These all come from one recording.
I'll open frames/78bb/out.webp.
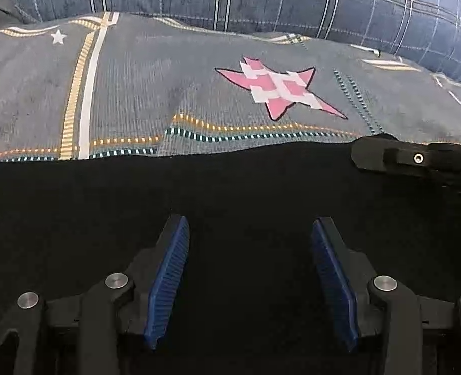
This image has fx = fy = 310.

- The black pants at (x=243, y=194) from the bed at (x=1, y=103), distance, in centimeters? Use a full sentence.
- The black pants at (x=243, y=194) and the bed at (x=1, y=103) sit about 18 cm from each other.
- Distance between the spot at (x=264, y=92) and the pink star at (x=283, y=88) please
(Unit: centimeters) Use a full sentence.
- In the real scene, the spot at (x=264, y=92) and the pink star at (x=283, y=88) are separated by 2 cm, point to point.
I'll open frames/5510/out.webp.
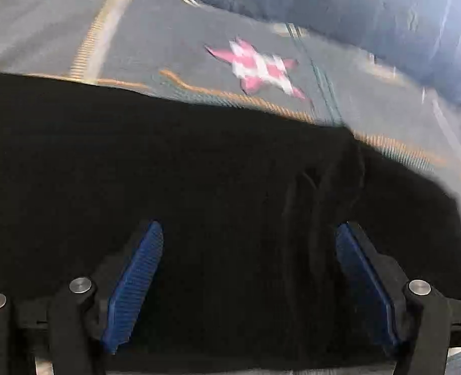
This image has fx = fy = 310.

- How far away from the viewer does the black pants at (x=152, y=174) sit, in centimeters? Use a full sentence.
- The black pants at (x=152, y=174) lies at roughly 16 cm from the camera.
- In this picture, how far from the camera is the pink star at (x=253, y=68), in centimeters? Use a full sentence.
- The range from the camera to the pink star at (x=253, y=68) is 28 cm.
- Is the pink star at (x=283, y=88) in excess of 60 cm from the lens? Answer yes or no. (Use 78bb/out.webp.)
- No
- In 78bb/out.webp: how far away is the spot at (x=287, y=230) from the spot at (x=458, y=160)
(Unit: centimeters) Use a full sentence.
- Going straight from the spot at (x=458, y=160) to the spot at (x=287, y=230) covers 9 cm.
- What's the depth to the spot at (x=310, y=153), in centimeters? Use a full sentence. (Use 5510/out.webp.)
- Seen from the camera, the spot at (x=310, y=153) lies at a depth of 20 cm.
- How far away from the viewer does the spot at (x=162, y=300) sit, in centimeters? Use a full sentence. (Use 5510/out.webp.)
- The depth of the spot at (x=162, y=300) is 13 cm.
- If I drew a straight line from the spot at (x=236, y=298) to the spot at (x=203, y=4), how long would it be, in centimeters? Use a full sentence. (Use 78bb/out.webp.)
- Between the spot at (x=236, y=298) and the spot at (x=203, y=4), the distance is 34 cm.
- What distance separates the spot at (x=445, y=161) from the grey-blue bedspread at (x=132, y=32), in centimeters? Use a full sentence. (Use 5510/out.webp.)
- The grey-blue bedspread at (x=132, y=32) lies at a distance from the spot at (x=445, y=161) of about 38 cm.
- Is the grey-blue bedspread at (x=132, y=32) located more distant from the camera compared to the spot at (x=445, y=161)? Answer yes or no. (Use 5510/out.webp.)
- No
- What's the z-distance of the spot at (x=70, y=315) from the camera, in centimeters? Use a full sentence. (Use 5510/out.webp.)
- The spot at (x=70, y=315) lies at roughly 7 cm from the camera.
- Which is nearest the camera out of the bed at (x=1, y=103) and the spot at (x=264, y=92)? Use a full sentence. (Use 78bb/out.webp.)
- Between the bed at (x=1, y=103) and the spot at (x=264, y=92), the one that comes first in depth is the bed at (x=1, y=103).
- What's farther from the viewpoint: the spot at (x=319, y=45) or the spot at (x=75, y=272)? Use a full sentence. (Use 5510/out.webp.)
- Of the spot at (x=319, y=45) and the spot at (x=75, y=272), the one sitting further away is the spot at (x=319, y=45).
